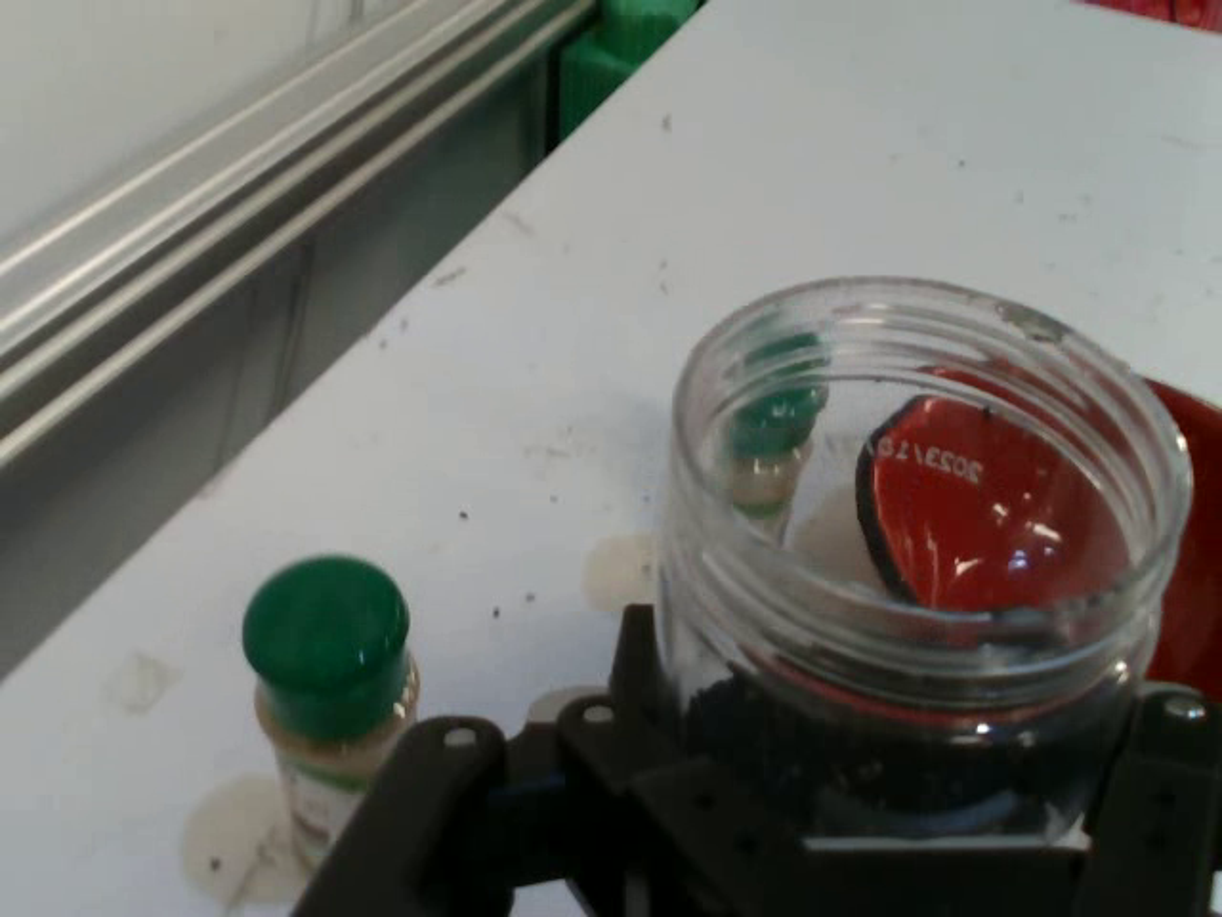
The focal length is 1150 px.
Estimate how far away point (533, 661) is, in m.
0.386
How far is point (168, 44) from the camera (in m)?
0.638
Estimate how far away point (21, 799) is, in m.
0.341
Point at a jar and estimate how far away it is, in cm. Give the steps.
Pixel: (325, 629)
Edge pixels: (261, 722), (417, 694)
Size in the image = sqrt((417 - 261)^2 + (722 - 694)^2) = 158 px
True size: about 3.6 cm
Depth = focal length * true size / size in the image = 1150 * 3.6 / 158 = 26.2 cm
